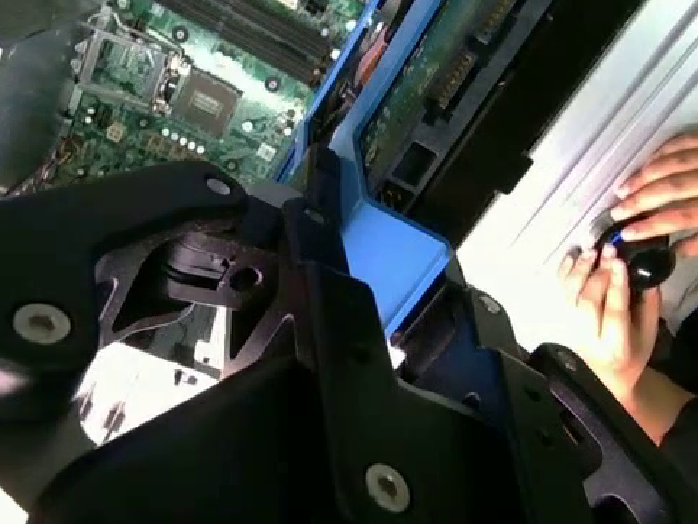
What is the depth value of the point at column 568, row 246? Answer: about 21.1 inches
For this image, is the camera closer to the point at column 223, row 264 or not, when compared with the point at column 184, row 113? Yes or no? Answer: yes
Measure how far the point at column 226, row 475 and the point at column 223, row 264 are from each other. Answer: about 2.0 inches
How far does the camera sit from the point at column 226, row 475? Answer: about 2.6 inches
